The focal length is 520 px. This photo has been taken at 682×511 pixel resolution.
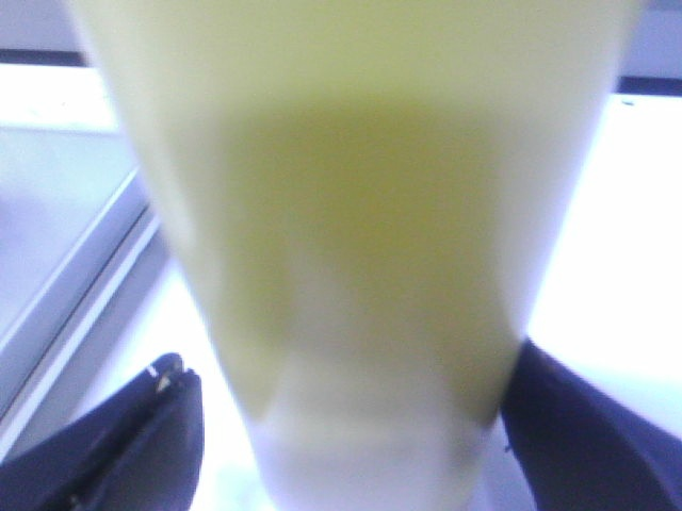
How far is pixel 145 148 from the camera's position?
6.8 cm

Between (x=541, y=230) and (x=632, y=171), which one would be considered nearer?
(x=541, y=230)

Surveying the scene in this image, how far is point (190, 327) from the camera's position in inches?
7.49

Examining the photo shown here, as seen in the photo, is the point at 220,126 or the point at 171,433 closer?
the point at 220,126

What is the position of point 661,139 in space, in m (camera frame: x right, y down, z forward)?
(0.165, -0.053, 0.271)

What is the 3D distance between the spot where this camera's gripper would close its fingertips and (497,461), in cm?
5.8

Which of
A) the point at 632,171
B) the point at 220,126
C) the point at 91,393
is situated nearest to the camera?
the point at 220,126

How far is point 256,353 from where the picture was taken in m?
0.083

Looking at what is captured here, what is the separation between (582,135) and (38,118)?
1.034 ft

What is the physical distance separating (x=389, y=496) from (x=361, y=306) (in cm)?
5.9

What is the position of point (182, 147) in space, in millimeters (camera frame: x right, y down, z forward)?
(-18, -11, 62)

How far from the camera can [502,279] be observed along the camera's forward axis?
80mm

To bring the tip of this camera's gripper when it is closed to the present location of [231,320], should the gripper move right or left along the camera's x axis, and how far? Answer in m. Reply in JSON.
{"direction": "left", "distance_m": 0.019}

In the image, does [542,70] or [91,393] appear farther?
[91,393]

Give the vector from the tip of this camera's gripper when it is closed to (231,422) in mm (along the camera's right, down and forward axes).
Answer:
(-35, 23, 45)

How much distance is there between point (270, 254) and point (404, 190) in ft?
0.063

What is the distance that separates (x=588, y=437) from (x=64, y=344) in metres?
0.146

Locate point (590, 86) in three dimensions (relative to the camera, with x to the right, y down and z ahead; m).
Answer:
(0.046, -0.029, 0.097)

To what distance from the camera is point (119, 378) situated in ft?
0.576

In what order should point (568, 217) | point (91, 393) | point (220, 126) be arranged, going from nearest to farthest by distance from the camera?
point (220, 126) → point (91, 393) → point (568, 217)

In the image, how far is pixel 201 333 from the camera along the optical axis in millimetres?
187

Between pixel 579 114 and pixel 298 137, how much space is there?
0.220ft

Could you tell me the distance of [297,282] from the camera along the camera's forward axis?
0.228 feet

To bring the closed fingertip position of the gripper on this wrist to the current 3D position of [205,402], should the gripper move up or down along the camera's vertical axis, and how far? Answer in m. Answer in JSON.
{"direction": "down", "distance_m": 0.019}

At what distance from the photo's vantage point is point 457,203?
0.211 ft

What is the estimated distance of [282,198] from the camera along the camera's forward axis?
6.1 cm

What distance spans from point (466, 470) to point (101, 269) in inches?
5.23
